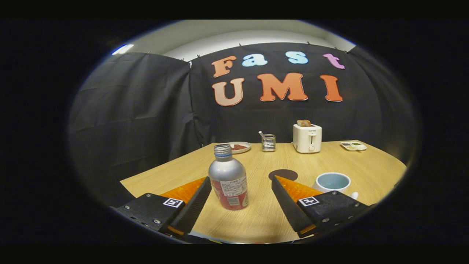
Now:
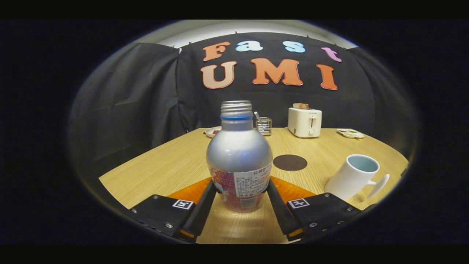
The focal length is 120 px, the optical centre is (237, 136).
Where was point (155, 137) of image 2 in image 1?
[172, 149]
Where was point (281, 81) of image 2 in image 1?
[287, 97]
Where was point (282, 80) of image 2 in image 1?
[287, 96]
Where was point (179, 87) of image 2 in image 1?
[194, 103]
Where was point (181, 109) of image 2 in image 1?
[196, 125]
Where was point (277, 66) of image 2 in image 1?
[282, 81]
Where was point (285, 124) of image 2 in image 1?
[291, 139]
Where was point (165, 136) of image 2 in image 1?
[181, 148]
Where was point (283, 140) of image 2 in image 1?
[284, 156]
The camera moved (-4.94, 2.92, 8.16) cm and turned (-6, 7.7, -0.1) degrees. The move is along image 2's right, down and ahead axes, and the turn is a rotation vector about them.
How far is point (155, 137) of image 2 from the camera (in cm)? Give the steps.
In image 1: (172, 149)
Lens distortion: too large to triangulate
Estimated depth ≈ 90.2 cm
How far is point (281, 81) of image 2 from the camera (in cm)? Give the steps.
In image 1: (287, 97)
Lens distortion: too large to triangulate
Estimated depth ≈ 77.7 cm
